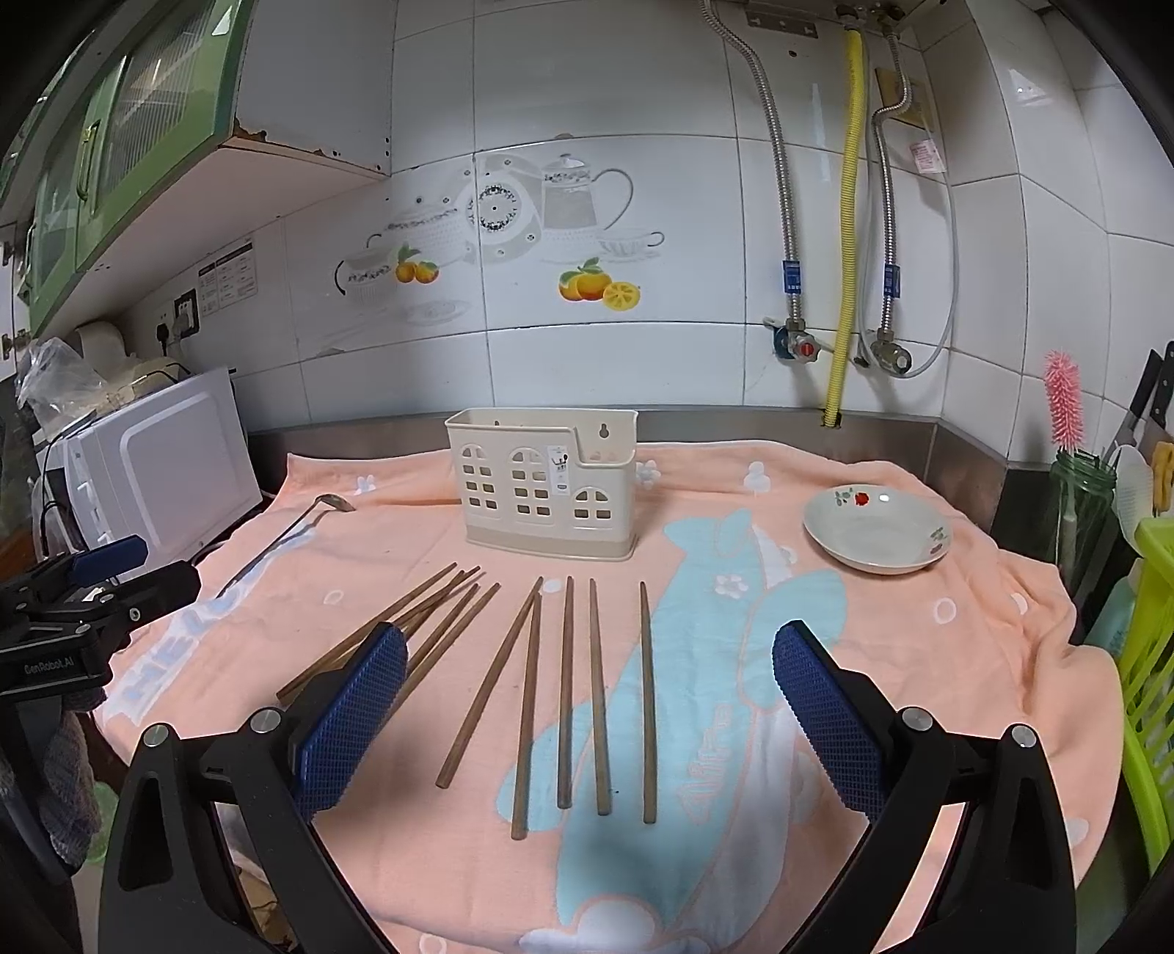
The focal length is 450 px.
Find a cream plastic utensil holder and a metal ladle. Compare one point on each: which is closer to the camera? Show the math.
Cream plastic utensil holder: at (544, 481), depth ≈ 44.1 cm
Metal ladle: at (336, 501), depth ≈ 56.2 cm
Compare the depths: 44.1 < 56.2
Answer: cream plastic utensil holder
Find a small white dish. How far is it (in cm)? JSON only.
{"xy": [886, 531], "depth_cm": 44.7}
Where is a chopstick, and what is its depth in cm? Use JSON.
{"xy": [467, 730], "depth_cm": 27.6}
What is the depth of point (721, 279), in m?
0.489
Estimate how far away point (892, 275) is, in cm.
40.4
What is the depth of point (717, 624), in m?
0.368
